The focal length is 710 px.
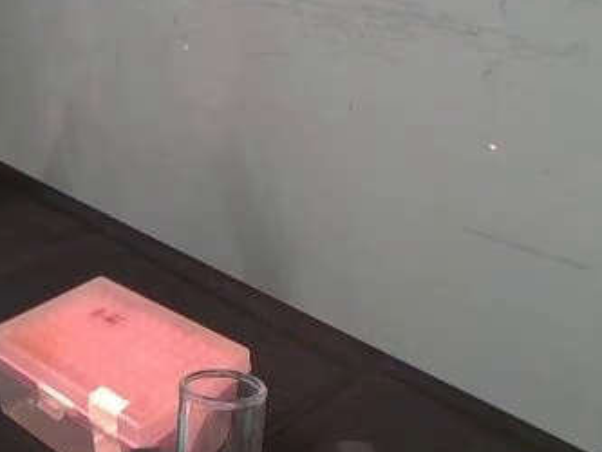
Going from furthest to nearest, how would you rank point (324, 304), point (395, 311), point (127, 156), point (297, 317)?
point (127, 156)
point (324, 304)
point (395, 311)
point (297, 317)

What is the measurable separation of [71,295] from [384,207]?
0.45 meters

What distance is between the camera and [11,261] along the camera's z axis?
20.87 inches

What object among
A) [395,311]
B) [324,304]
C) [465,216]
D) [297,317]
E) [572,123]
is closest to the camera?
[297,317]

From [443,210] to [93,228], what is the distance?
13.82 inches

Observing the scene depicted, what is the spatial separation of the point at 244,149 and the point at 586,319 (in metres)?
0.42

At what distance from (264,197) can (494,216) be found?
0.29 m

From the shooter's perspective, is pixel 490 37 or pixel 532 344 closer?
pixel 490 37

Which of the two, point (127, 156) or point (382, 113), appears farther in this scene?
point (127, 156)

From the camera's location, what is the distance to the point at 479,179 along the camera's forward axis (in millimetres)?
706

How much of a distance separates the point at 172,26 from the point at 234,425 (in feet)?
2.69

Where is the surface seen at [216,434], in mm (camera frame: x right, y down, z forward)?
(-17, 41, 138)

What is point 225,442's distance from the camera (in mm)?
138

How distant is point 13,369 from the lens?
35.2cm

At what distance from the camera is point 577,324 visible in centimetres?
69.3

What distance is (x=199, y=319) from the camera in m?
0.49

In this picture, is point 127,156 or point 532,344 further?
point 127,156

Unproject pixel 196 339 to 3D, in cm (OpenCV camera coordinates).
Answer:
(-5.6, 6.0, 37.5)

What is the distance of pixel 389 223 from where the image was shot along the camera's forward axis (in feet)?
2.57

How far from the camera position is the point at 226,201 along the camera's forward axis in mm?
927

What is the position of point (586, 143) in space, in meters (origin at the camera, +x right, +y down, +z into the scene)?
(0.240, -0.070, 0.638)

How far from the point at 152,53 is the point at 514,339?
56.2cm

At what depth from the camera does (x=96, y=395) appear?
32.3 centimetres
